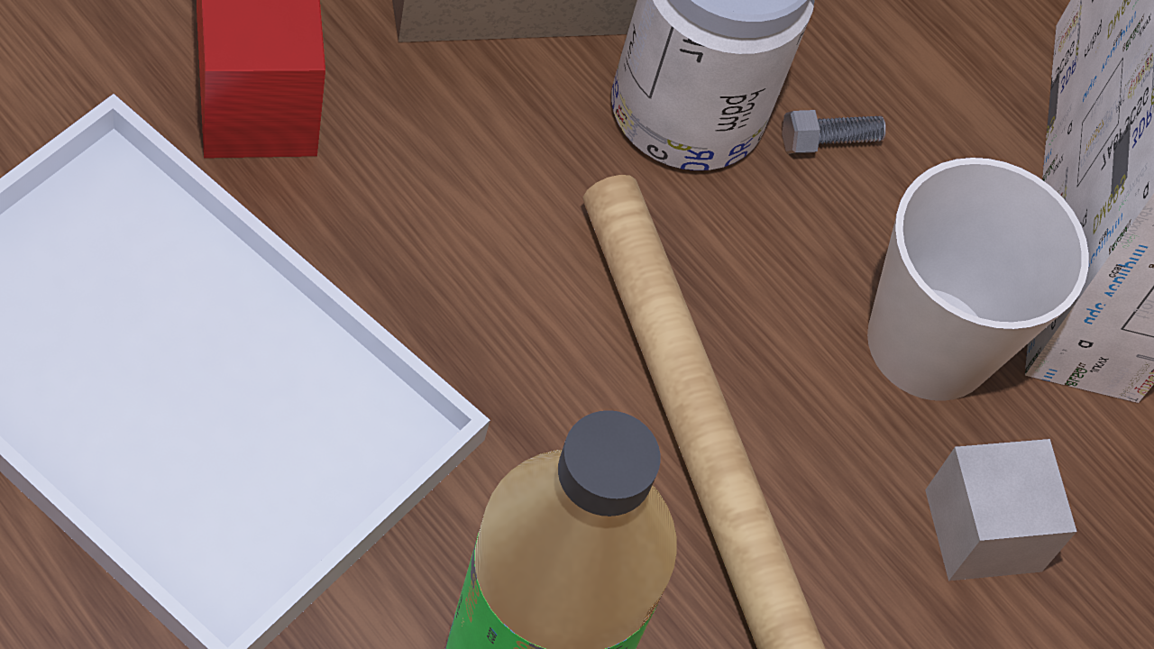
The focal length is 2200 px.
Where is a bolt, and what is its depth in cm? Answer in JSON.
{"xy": [827, 130], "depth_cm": 99.1}
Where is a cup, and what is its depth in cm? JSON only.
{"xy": [978, 267], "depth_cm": 95.1}
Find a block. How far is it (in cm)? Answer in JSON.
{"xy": [1000, 509], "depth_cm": 87.8}
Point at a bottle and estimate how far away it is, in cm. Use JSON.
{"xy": [572, 546], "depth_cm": 69.3}
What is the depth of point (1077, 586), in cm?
91.3
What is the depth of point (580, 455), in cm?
67.2
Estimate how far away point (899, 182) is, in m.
1.000
